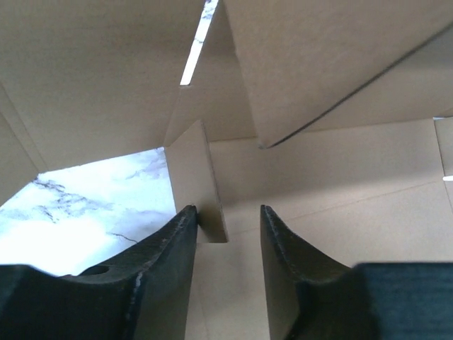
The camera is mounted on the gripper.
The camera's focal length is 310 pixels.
Is the gripper more to the left than the cardboard at <188, 155> is?
a. Yes b. No
b. No

What lateral correction lines the TCP up with the box at <340, 166>?
a. left by 84 millimeters b. right by 84 millimeters
b. right by 84 millimeters

how far in front of the tool tip is the box at <340, 166>, along the approach
a. 75 millimeters b. 151 millimeters
a. 75 millimeters

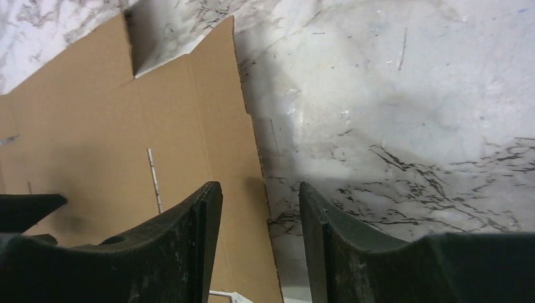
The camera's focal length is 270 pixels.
Is the gripper more to the left than the cardboard at <88, 115> is?
a. Yes b. No
b. No

how far in front of the tool tip is the cardboard at <88, 115>, along the approach
a. 40 millimeters b. 125 millimeters c. 23 millimeters d. 71 millimeters
b. 125 millimeters

